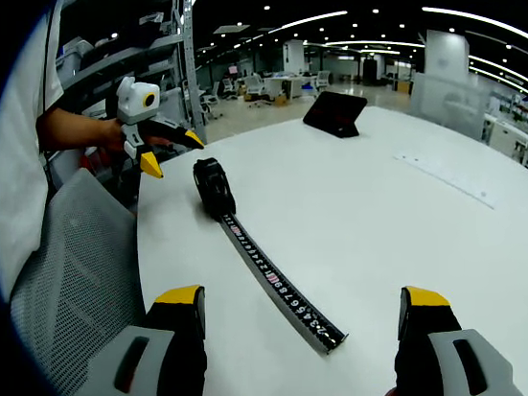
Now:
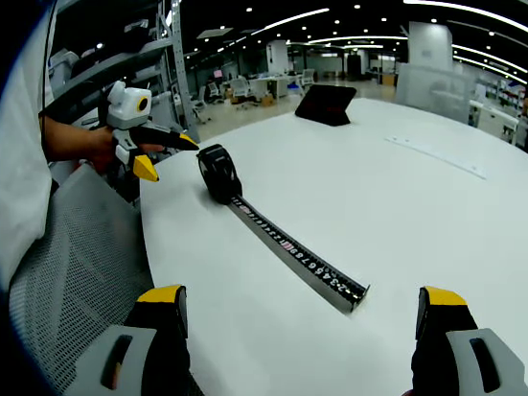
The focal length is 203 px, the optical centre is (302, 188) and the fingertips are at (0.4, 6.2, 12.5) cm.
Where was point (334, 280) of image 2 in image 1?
[315, 321]
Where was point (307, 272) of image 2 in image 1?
[288, 310]
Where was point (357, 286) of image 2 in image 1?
[336, 331]
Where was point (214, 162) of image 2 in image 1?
[207, 178]
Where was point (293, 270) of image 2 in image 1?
[276, 304]
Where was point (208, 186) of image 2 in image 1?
[202, 198]
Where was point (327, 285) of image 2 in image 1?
[306, 326]
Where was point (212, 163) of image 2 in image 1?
[205, 179]
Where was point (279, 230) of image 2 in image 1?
[267, 259]
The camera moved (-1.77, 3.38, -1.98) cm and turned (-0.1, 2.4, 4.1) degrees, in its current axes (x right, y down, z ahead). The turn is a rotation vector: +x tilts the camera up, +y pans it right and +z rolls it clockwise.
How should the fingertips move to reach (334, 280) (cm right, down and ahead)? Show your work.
Same point in image 1: (315, 321)
Lens distortion: too large to triangulate
Depth ≈ 18.2 cm
Right of the camera ≈ 3.1 cm
Down from the camera ≈ 9.0 cm
Offset = (right, down, depth) - fingertips = (3.1, 9.0, 18.2) - (0.4, 6.2, 12.5) = (2.7, 2.8, 5.7) cm
Would closing now pinch that exact spot? no
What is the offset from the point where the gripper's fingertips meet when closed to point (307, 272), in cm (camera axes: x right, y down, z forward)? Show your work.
Same point in image 1: (288, 310)
Lens distortion: too large to triangulate
Depth ≈ 19.6 cm
Right of the camera ≈ 0.5 cm
Down from the camera ≈ 8.7 cm
Offset = (right, down, depth) - fingertips = (0.5, 8.7, 19.6) - (0.4, 6.2, 12.5) = (0.1, 2.5, 7.1) cm
Would closing now pinch that exact spot? no
